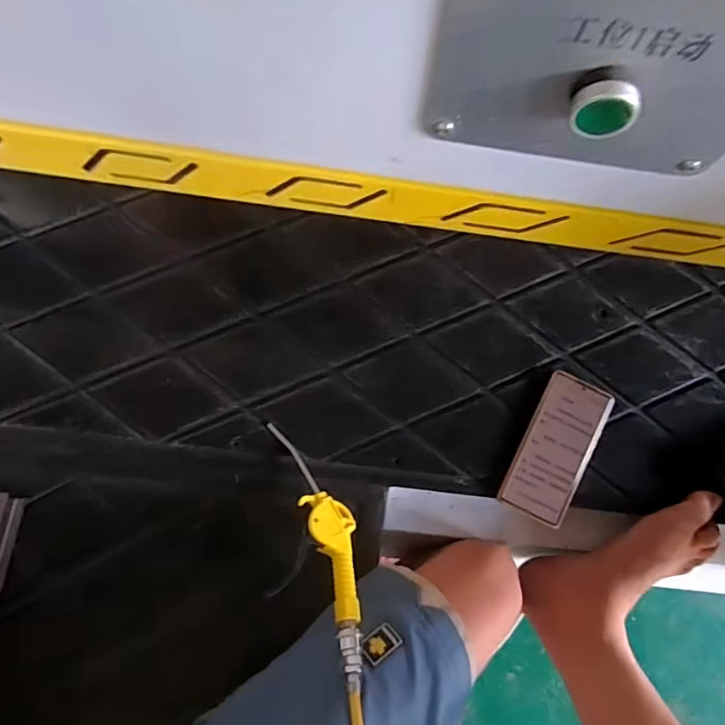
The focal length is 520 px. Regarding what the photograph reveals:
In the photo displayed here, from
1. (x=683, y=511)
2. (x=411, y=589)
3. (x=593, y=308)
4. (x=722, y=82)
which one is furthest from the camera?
(x=593, y=308)

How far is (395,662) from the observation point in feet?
1.426

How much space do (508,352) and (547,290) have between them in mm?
90

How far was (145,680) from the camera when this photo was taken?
50.6 cm

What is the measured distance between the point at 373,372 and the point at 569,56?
402 mm

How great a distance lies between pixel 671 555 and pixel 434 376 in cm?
32.5

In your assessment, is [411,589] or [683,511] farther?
[683,511]

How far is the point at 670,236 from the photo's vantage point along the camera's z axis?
35.3 cm

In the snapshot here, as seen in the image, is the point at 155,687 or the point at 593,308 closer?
the point at 155,687

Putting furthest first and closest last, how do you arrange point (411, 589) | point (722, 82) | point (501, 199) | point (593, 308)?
point (593, 308)
point (411, 589)
point (501, 199)
point (722, 82)

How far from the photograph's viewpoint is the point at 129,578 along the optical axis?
53.5 cm

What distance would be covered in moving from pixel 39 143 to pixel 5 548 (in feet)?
1.315

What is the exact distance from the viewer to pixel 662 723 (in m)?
0.413

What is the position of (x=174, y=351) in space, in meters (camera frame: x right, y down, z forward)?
(-0.205, -0.009, 0.586)

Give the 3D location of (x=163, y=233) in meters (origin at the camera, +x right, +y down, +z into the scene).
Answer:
(-0.220, -0.140, 0.605)

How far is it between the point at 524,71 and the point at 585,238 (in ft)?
0.548

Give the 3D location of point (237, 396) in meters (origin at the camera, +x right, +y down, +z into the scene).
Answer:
(-0.137, 0.040, 0.581)

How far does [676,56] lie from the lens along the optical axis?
0.213 m

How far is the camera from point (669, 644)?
4.281 feet

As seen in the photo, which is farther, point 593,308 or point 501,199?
point 593,308

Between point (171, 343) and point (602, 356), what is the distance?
490mm

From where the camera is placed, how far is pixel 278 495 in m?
0.547

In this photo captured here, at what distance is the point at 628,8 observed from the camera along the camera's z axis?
0.651 feet
